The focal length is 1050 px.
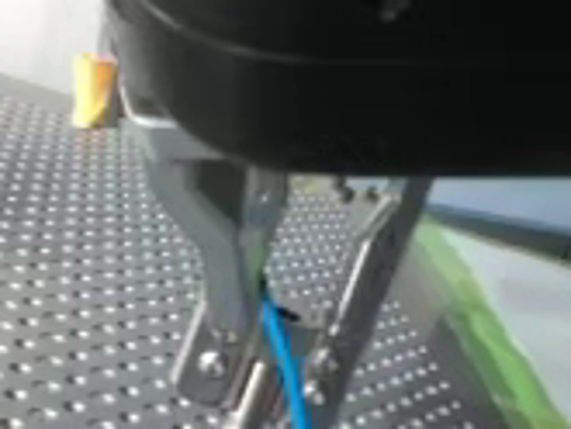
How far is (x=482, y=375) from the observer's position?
54.8 centimetres

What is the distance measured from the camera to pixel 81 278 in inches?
19.53

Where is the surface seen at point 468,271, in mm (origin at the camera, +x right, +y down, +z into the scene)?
(131, 41, 741)

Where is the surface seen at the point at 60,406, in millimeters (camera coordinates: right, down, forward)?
(-79, 68, 378)

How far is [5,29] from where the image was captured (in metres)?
1.23

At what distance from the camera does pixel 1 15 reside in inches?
48.32

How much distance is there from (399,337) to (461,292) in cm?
13.2

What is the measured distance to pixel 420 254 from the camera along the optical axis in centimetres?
72.9

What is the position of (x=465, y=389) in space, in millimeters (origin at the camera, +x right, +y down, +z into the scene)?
(90, 88, 521)

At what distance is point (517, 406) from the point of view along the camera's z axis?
52.4cm

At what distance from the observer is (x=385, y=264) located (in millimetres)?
191

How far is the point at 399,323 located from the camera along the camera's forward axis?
0.58 metres

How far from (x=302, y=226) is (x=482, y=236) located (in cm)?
24.3

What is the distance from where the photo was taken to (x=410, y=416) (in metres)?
0.47
